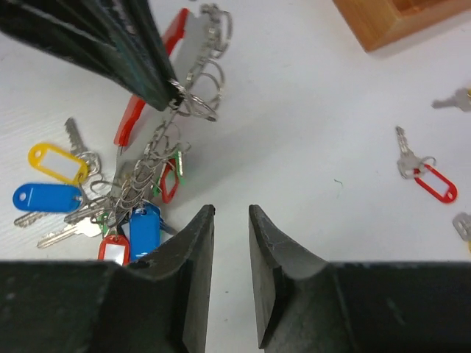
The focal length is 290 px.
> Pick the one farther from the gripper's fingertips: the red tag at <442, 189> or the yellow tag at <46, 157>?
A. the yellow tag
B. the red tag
B
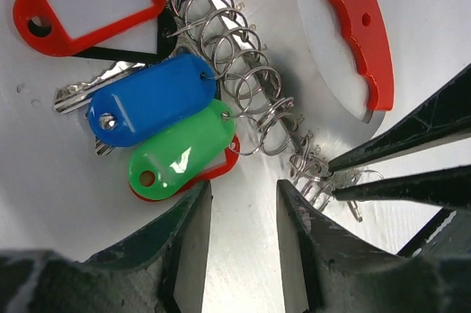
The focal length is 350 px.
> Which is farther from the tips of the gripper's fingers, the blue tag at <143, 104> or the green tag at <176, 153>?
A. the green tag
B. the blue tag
B
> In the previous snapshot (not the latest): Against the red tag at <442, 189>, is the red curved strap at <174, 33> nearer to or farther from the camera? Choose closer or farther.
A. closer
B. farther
A
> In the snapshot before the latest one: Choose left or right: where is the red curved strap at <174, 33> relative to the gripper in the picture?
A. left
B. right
A
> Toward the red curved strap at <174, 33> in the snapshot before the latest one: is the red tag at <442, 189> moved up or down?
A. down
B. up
B
